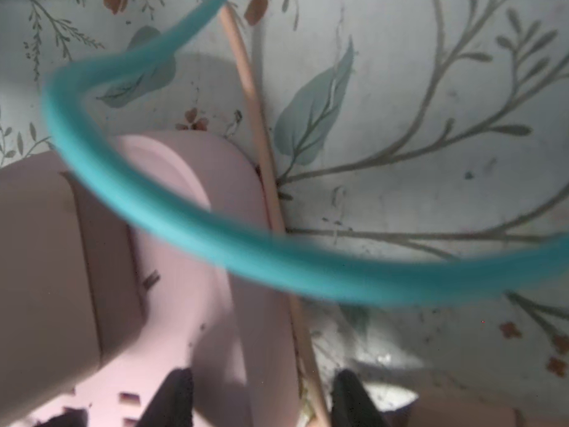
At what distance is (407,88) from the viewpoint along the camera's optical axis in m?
0.097

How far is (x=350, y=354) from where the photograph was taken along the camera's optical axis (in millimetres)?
119

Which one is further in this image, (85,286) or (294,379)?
(294,379)

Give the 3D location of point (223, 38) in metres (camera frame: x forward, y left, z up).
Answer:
(0.113, 0.018, 0.047)

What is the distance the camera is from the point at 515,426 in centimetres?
9.3

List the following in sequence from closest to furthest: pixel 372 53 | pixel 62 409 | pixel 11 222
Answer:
pixel 11 222 < pixel 372 53 < pixel 62 409

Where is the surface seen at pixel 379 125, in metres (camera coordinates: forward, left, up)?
(0.102, -0.023, 0.021)

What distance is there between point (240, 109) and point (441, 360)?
0.080 meters

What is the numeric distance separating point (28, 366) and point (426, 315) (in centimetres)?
8.7

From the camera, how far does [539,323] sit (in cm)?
9.9

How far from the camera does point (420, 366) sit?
0.112m

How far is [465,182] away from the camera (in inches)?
3.84

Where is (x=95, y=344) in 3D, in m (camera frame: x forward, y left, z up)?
(0.090, 0.040, -0.025)

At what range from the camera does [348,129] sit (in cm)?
10.5

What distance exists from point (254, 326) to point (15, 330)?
1.88 inches

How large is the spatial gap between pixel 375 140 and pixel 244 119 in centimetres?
3.8

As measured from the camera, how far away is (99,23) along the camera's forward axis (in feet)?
0.427

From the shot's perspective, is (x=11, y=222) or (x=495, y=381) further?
(x=495, y=381)

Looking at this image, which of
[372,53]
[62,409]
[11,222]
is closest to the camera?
[11,222]

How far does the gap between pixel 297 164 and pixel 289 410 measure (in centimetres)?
5.9

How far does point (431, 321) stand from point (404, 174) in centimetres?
3.5

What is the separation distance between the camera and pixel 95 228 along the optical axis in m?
0.091
